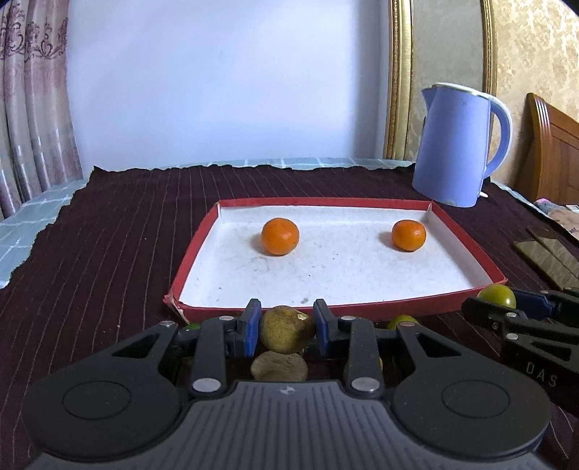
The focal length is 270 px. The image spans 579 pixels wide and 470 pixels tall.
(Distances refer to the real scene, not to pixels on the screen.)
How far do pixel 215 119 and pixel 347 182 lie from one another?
0.57 m

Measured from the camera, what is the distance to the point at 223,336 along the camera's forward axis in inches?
3.51

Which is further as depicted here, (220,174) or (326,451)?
(220,174)

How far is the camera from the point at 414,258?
30.3 centimetres

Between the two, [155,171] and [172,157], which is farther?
[172,157]

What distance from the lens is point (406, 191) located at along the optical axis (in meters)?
0.50

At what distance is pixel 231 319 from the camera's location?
0.11m

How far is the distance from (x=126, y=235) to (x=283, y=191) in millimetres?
272

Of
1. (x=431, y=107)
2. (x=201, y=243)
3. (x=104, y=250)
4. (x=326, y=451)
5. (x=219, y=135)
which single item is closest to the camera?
(x=326, y=451)

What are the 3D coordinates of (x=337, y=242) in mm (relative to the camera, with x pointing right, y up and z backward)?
(62, -2, -332)

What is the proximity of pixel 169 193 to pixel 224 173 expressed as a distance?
0.14 m

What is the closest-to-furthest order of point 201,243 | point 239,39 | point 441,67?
point 201,243 < point 441,67 < point 239,39

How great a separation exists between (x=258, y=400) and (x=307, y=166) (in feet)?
2.01

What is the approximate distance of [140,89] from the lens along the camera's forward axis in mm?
760

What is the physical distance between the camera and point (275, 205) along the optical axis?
36.1 cm

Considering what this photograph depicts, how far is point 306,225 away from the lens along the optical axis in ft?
1.20

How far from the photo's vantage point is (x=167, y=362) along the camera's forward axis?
7.3 cm

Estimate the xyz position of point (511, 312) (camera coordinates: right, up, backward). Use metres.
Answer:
(0.137, -0.044, -0.119)

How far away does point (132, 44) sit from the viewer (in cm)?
66.1

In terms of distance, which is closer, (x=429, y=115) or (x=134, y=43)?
(x=429, y=115)

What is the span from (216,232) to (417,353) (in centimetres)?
30.0

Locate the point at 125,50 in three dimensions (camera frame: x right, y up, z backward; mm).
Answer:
(-589, 692, -670)

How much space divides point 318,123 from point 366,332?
867 millimetres
